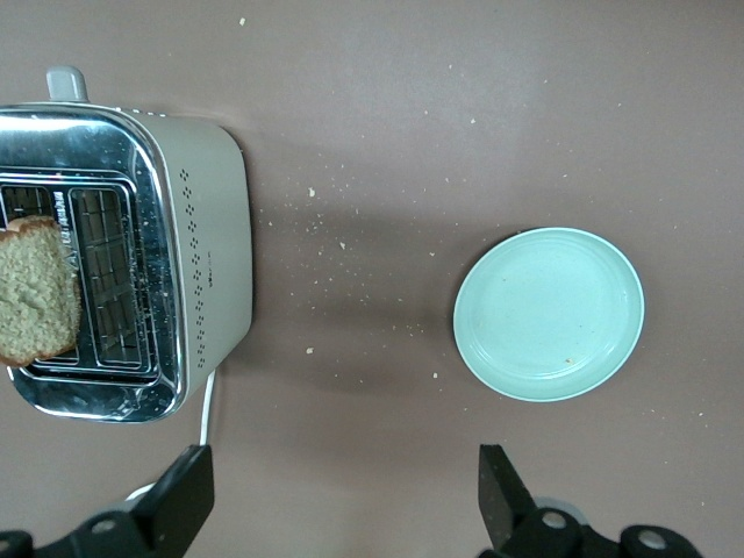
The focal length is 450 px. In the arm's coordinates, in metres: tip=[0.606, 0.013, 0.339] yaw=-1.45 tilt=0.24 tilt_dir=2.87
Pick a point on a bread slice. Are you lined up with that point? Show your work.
Bread slice: at (40, 291)
Going straight down, the gripper lands at: (395, 243)
Gap right in the picture ≈ -0.256 m
Gap up in the picture ≈ 0.006 m, ignoring height (the point only appears below the landing spot because of the viewpoint)
Picture right, in the arm's axes = (cos(yaw), sin(yaw)) = (cos(-1.45), sin(-1.45)) = (0.121, -0.993)
Picture up, in the arm's axes = (-sin(yaw), cos(yaw)) = (0.993, 0.121)
Move = gap right × picture right + gap up × picture up = -0.256 × (0.121, -0.993) + 0.006 × (0.993, 0.121) = (-0.025, 0.255) m
Target = tip + move = (0.606, 0.013) + (-0.025, 0.255) = (0.581, 0.268) m
Length of the move = √((-0.025)² + 0.255²) = 0.256 m
Lined up (within 0.02 m)? 0.256 ≥ 0.02, so no
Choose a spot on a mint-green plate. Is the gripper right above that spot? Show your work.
Mint-green plate: at (549, 307)
Going straight down, the gripper lands at: (395, 243)
Gap right in the picture ≈ 0.169 m
Gap up in the picture ≈ -0.070 m
Picture right, in the arm's axes = (cos(yaw), sin(yaw)) = (cos(-1.45), sin(-1.45)) = (0.121, -0.993)
Picture up, in the arm's axes = (-sin(yaw), cos(yaw)) = (0.993, 0.121)
Move = gap right × picture right + gap up × picture up = 0.169 × (0.121, -0.993) + (-0.070) × (0.993, 0.121) = (-0.049, -0.176) m
Target = tip + move = (0.606, 0.013) + (-0.049, -0.176) = (0.557, -0.163) m
Length of the move = √((-0.049)² + (-0.176)²) = 0.183 m
Lined up (within 0.02 m)? 0.183 ≥ 0.02, so no
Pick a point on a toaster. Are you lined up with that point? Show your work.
Toaster: at (143, 191)
Going straight down, the gripper lands at: (395, 243)
Gap right in the picture ≈ -0.165 m
Gap up in the picture ≈ 0.078 m
Picture right, in the arm's axes = (cos(yaw), sin(yaw)) = (cos(-1.45), sin(-1.45)) = (0.121, -0.993)
Picture up, in the arm's axes = (-sin(yaw), cos(yaw)) = (0.993, 0.121)
Move = gap right × picture right + gap up × picture up = -0.165 × (0.121, -0.993) + 0.078 × (0.993, 0.121) = (0.057, 0.173) m
Target = tip + move = (0.606, 0.013) + (0.057, 0.173) = (0.663, 0.186) m
Length of the move = √(0.057² + 0.173²) = 0.182 m
Lined up (within 0.02 m)? 0.182 ≥ 0.02, so no
